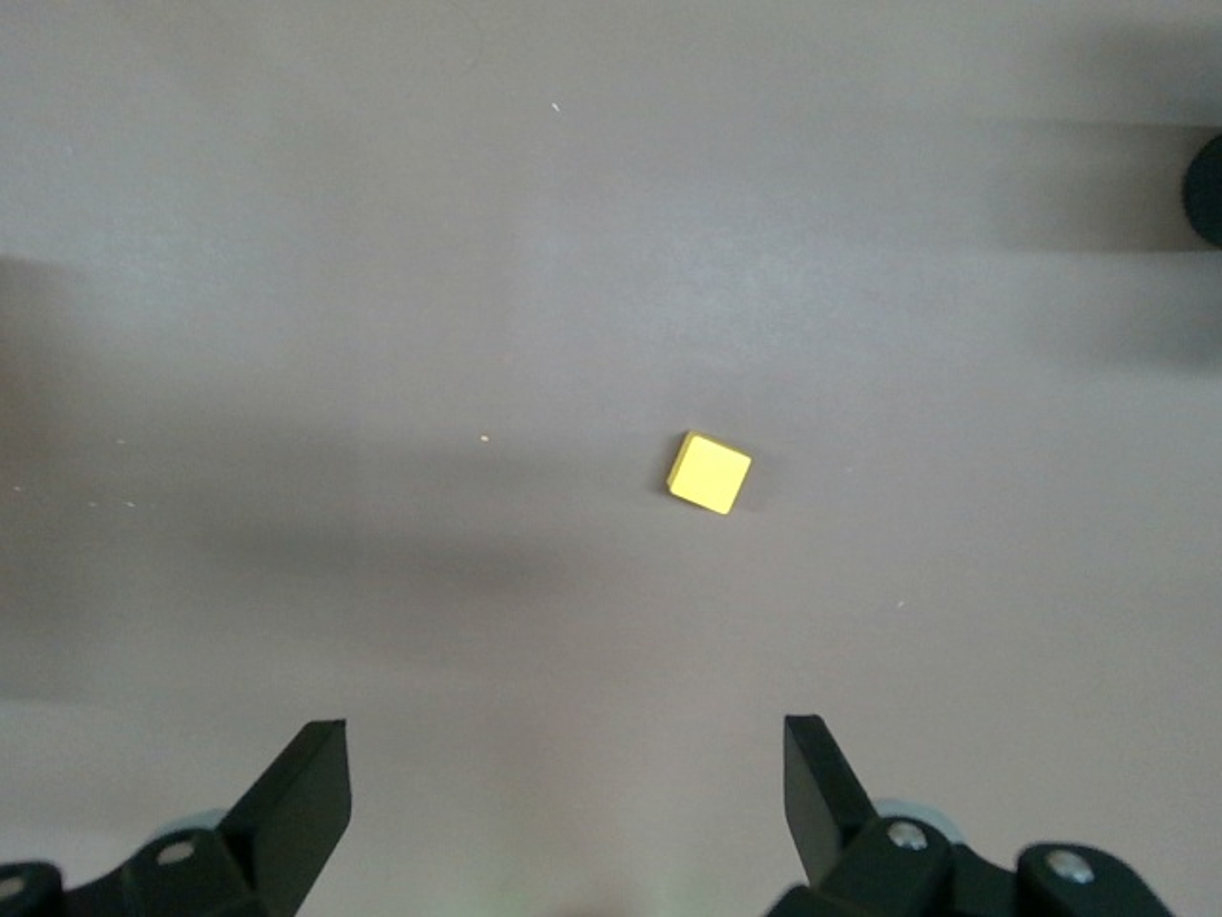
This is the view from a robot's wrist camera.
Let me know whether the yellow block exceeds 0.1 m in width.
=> no
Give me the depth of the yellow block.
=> 0.587 m
